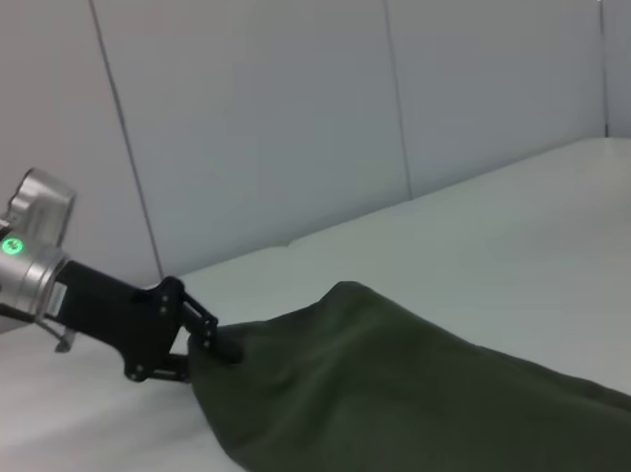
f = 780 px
Measured from the camera, the farther of the point at (325,431) and the point at (469,58) is the point at (469,58).
Seen from the camera, the point at (363,96) lies at a depth of 44.8 in.
The distance between the lens and the point at (254,436) is 23.4 in.
From the look of it, the point at (420,378) is 24.7 in from the camera.
The Euclidean distance from the point at (254,436) to the point at (469,58) measures 31.3 in.
The depth of the point at (395,1) exceeds that of the point at (84,96) by 7.4 in.
